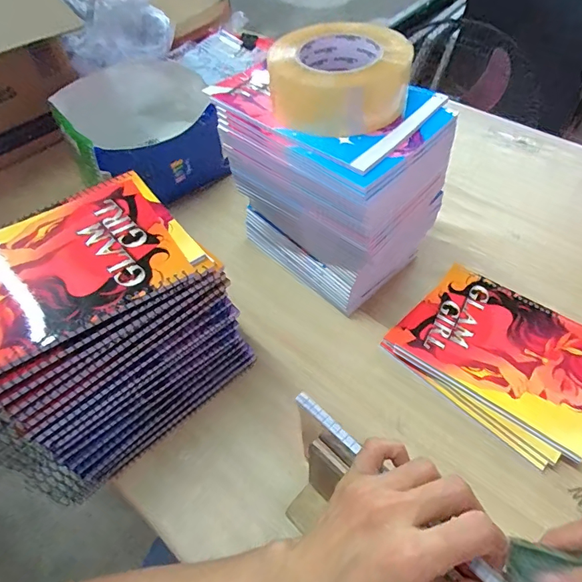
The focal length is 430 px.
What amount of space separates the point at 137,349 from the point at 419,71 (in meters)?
2.525

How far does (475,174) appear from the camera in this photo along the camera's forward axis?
69.7cm

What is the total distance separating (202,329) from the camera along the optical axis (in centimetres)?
42.0

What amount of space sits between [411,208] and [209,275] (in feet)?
0.740

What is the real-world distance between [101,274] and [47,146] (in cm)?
63.1

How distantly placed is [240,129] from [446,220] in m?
0.315

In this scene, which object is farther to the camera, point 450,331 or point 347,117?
point 450,331

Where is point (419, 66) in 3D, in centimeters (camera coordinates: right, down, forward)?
(71.7, -124.9, 233.5)

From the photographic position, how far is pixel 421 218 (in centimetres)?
50.4

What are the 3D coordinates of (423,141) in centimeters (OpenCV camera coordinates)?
(12.3, -13.9, 39.4)

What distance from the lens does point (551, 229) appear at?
2.050 feet

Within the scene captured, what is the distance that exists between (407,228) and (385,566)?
0.336 metres

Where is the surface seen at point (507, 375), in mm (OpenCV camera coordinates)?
(228, 88, 457)

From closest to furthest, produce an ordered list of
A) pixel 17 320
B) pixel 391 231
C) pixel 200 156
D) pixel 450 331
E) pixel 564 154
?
1. pixel 17 320
2. pixel 391 231
3. pixel 450 331
4. pixel 200 156
5. pixel 564 154

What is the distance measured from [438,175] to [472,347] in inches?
7.61

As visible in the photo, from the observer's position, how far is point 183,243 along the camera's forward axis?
379mm

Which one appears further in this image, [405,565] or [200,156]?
[200,156]

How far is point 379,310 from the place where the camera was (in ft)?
1.819

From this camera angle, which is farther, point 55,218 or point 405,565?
point 55,218

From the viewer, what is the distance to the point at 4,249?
0.367 metres

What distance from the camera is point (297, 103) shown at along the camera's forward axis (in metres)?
0.397

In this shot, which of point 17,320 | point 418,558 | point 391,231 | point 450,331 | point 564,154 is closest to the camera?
point 418,558

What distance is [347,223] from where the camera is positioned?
0.424 meters
